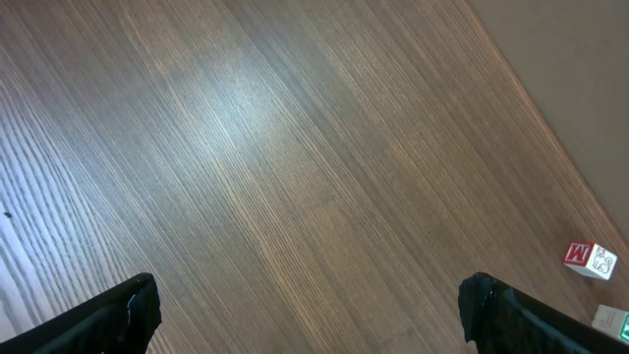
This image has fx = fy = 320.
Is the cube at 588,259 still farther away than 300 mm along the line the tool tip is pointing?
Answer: no
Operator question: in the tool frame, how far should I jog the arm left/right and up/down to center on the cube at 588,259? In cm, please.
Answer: right: 30.0 cm / down: 16.1 cm
